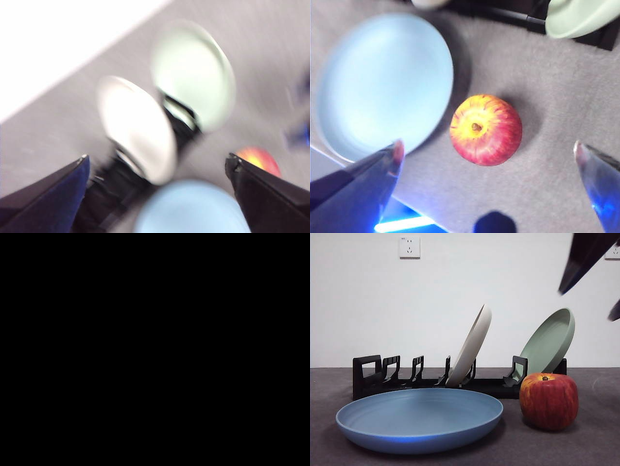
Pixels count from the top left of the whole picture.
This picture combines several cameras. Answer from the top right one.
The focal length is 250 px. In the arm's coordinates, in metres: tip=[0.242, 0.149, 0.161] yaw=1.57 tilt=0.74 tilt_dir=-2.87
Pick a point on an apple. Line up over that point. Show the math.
Apple: pixel (485, 130)
Spot straight below the gripper: (522, 168)
Error right in the image ≈ -0.025 m
Error up in the image ≈ 0.029 m
Image right, in the arm's axes = (cos(yaw), sin(yaw)) = (cos(1.57), sin(1.57)) = (0.001, 1.000)
Image up, in the arm's axes = (-sin(yaw), cos(yaw)) = (-1.000, 0.001)
Move = error right · image right + error up · image up = -0.025 · (0.001, 1.000) + 0.029 · (-1.000, 0.001) = (-0.029, -0.025) m
Target = tip + move = (0.242, 0.149) + (-0.029, -0.025) = (0.213, 0.124) m
Distance to move = √((-0.029)² + (-0.025)²) = 0.038 m
Lined up already (within 0.02 m)? 0.038 ≥ 0.02, so no
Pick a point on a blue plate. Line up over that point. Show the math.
Blue plate: pixel (382, 84)
Spot straight below the gripper: (522, 168)
Error right in the image ≈ -0.187 m
Error up in the image ≈ 0.111 m
Image right, in the arm's axes = (cos(yaw), sin(yaw)) = (cos(1.57), sin(1.57)) = (0.001, 1.000)
Image up, in the arm's axes = (-sin(yaw), cos(yaw)) = (-1.000, 0.001)
Move = error right · image right + error up · image up = -0.187 · (0.001, 1.000) + 0.111 · (-1.000, 0.001) = (-0.111, -0.187) m
Target = tip + move = (0.242, 0.149) + (-0.111, -0.187) = (0.131, -0.038) m
Distance to move = √((-0.111)² + (-0.187)²) = 0.217 m
Lined up already (within 0.02 m)? 0.217 ≥ 0.02, so no
